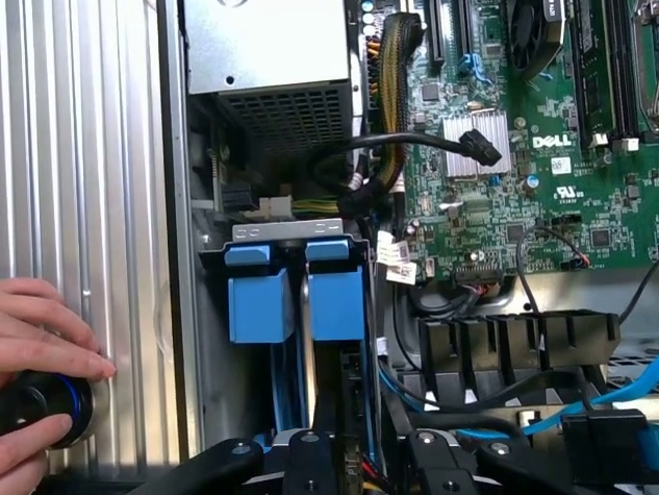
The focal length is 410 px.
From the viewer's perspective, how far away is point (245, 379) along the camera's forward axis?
203mm

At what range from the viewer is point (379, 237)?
0.241 metres

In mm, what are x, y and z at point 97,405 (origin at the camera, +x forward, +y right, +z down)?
(329, -189, 129)

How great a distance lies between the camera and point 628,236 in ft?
0.936

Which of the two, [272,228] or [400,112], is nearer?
[272,228]

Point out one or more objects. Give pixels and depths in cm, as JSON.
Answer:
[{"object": "disk", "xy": [335, 295], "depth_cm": 16.0}, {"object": "black knob", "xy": [45, 407], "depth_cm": 28.2}]

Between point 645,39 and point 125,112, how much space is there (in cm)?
40.1

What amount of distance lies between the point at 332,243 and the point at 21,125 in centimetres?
34.3

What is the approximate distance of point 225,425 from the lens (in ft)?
0.612

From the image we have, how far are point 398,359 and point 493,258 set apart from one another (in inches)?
3.89

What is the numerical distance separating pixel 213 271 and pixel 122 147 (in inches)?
9.23

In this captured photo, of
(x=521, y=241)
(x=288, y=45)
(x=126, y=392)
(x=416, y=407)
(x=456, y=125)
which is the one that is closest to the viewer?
(x=288, y=45)

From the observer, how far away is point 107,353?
33.4 centimetres

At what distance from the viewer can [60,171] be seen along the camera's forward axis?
345mm

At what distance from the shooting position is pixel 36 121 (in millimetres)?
349

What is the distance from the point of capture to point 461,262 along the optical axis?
0.957 ft

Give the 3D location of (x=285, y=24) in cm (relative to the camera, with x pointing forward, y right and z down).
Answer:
(15.7, -1.7, -8.6)

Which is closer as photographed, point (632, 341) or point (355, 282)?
point (355, 282)
